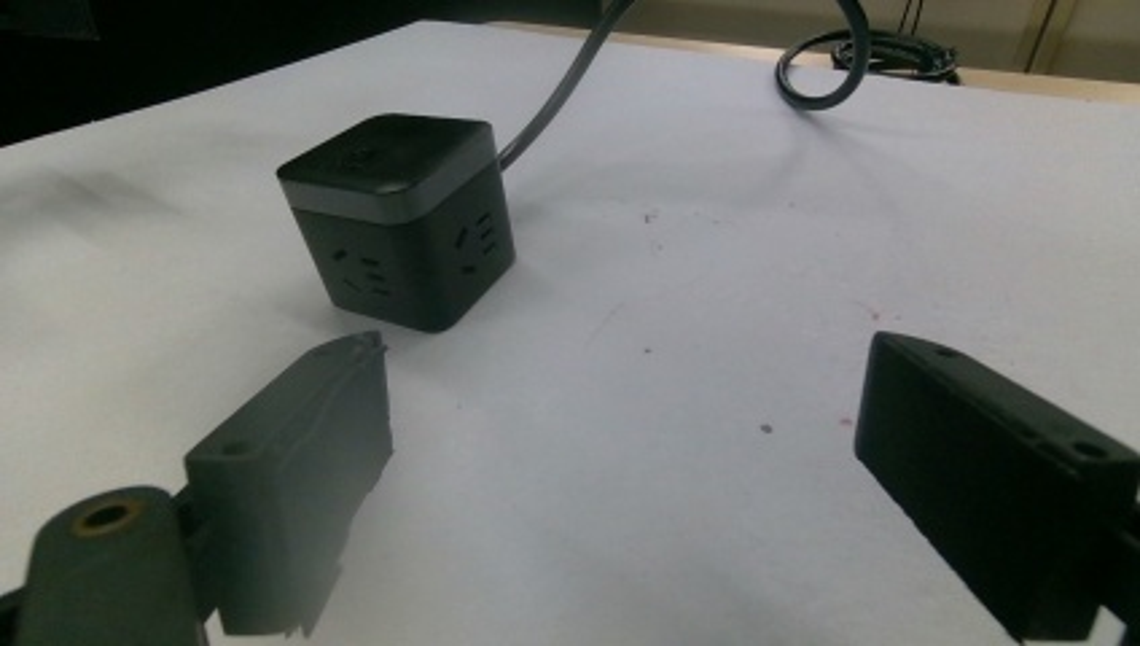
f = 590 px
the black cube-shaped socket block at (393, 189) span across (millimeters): 72
